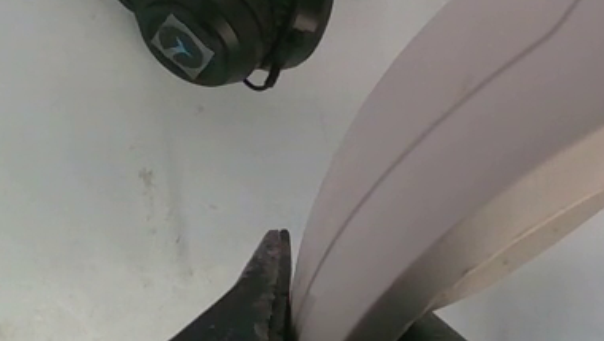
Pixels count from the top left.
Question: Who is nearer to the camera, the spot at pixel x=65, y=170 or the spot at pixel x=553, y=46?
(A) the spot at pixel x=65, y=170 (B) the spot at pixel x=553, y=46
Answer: B

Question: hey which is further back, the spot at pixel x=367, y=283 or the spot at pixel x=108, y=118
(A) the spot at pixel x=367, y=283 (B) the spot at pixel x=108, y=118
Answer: B

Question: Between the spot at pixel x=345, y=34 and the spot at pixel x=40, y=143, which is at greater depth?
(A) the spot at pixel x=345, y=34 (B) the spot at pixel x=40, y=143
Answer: A

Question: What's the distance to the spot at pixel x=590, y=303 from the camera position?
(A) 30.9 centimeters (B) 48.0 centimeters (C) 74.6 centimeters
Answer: C

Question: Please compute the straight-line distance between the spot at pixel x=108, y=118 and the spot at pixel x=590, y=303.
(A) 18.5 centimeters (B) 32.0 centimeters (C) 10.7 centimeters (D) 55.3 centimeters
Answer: D

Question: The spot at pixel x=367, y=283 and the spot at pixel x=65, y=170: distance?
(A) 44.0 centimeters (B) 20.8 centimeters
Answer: A

